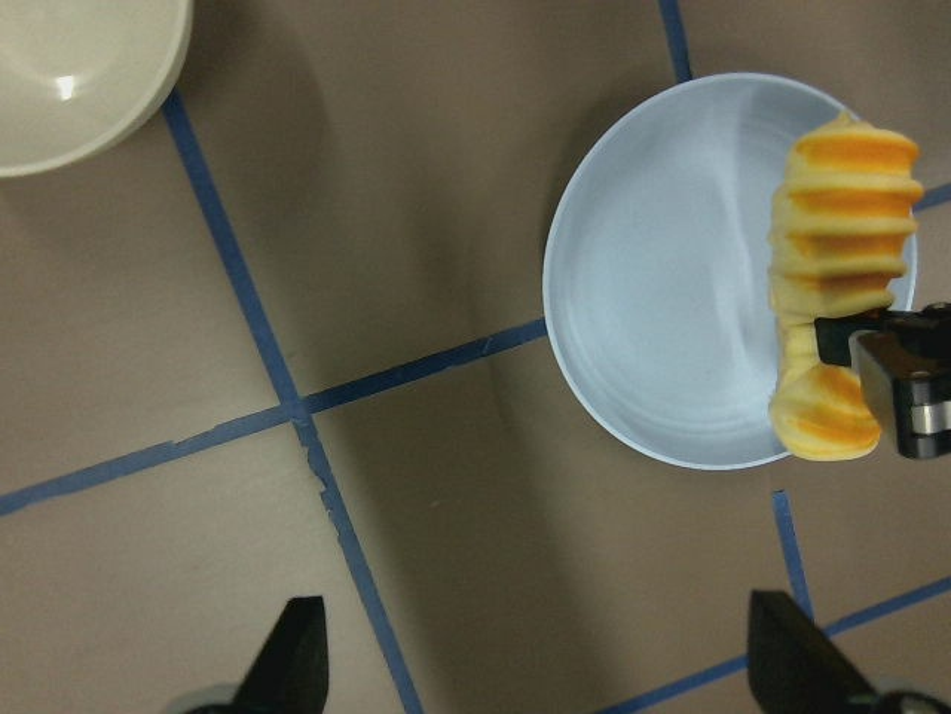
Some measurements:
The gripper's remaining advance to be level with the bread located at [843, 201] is 13.1 cm.
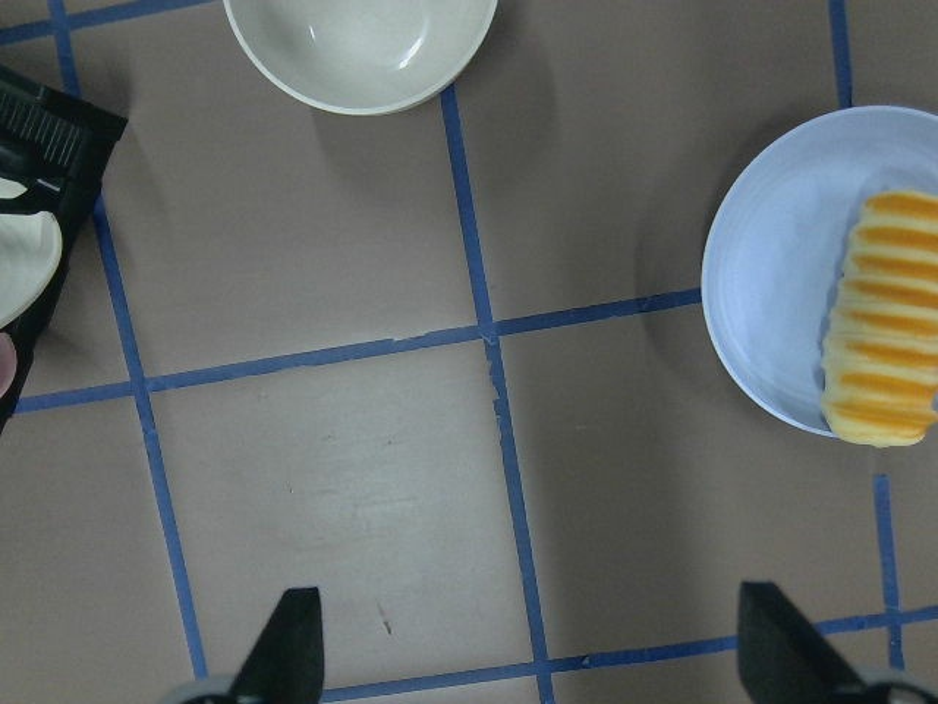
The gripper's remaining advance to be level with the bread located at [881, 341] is 24.0 cm.
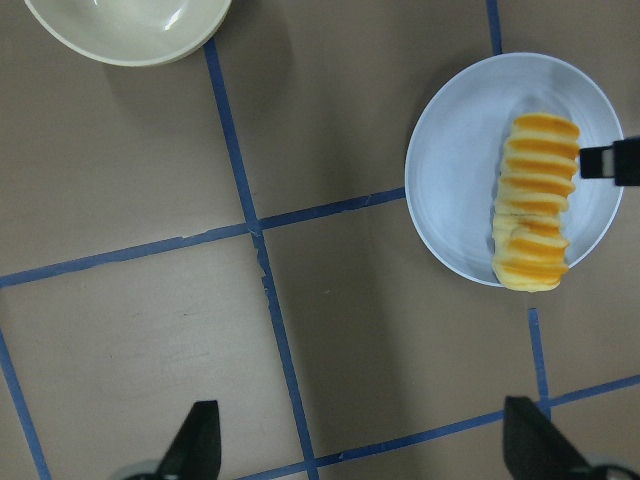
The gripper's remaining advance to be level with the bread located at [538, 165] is 23.7 cm.
